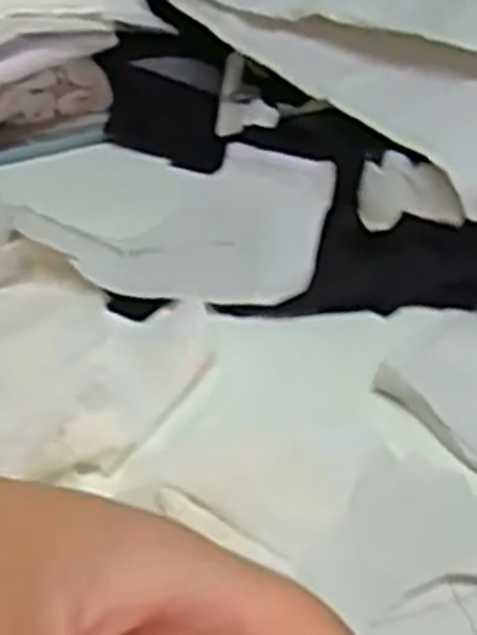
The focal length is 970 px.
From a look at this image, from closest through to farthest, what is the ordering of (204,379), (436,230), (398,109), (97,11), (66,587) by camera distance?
(66,587) < (204,379) < (436,230) < (398,109) < (97,11)

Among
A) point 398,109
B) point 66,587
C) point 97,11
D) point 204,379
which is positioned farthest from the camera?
point 97,11

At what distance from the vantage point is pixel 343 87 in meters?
0.632

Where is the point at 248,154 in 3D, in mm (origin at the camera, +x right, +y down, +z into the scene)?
(6, -103, 623)

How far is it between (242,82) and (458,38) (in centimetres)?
17.2

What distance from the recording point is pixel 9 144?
0.725 meters

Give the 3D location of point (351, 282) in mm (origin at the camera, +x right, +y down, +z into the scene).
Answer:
(63, -19, 545)

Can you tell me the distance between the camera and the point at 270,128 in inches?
25.55

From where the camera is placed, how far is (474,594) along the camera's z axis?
368mm

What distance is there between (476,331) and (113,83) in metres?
0.366

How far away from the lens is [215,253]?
0.569 m

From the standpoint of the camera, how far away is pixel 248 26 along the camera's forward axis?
68.1cm

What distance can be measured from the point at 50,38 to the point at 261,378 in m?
0.325

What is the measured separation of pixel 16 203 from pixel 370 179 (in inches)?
9.15

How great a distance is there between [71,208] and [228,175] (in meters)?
0.106

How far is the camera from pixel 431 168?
1.816ft

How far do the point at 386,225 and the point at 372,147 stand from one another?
50 millimetres

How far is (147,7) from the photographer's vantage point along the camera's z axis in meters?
0.732

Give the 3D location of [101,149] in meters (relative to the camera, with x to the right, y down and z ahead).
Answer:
(-0.103, -0.125, 0.727)

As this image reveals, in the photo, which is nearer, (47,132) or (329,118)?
(329,118)

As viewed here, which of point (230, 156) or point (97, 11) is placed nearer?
point (230, 156)

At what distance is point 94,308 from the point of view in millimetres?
541

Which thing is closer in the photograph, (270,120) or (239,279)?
(239,279)
